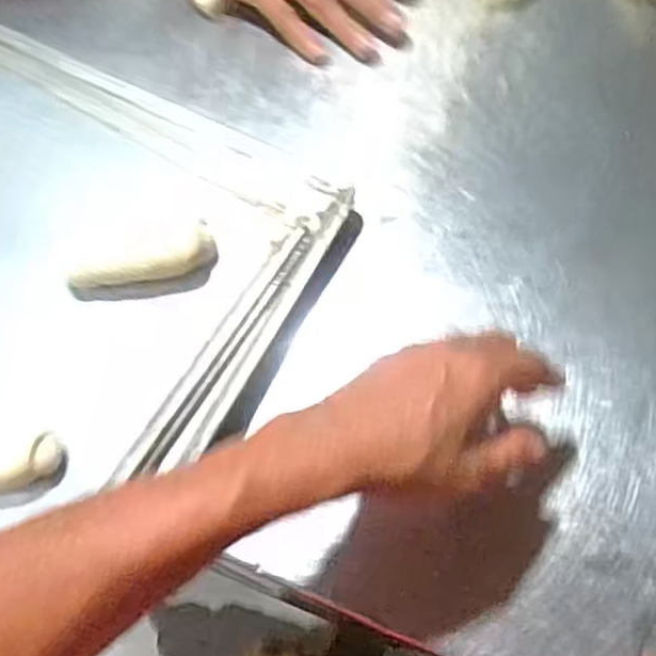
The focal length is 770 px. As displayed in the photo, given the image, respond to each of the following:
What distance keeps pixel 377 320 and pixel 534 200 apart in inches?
5.47

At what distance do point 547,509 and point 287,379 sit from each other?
187 millimetres

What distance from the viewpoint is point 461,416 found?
365mm

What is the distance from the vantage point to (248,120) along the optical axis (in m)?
0.579

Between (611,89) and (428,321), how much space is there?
225mm

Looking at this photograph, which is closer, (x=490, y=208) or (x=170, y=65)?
(x=490, y=208)

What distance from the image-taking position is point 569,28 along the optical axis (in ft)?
1.948

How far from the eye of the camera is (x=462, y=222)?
0.541 m

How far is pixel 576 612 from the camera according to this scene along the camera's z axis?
0.444 meters

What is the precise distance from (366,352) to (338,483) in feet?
0.612

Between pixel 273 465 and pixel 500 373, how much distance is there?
125 millimetres

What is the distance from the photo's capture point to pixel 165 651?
1.189m

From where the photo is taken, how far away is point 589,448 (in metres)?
0.473

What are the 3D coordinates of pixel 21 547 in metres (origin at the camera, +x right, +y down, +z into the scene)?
(-0.124, 0.089, 0.307)

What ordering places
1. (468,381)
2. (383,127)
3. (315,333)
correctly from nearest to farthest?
(468,381) < (315,333) < (383,127)

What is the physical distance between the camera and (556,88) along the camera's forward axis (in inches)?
22.84

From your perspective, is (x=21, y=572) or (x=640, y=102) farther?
(x=640, y=102)

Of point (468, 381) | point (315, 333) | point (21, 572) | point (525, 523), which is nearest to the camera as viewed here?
point (21, 572)

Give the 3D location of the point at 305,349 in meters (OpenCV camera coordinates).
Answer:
(-0.015, 0.015, 0.522)

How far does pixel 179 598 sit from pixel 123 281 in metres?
0.848

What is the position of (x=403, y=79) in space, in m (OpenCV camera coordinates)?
(0.057, -0.186, 0.594)

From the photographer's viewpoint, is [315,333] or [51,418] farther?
[51,418]

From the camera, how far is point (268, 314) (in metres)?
0.500
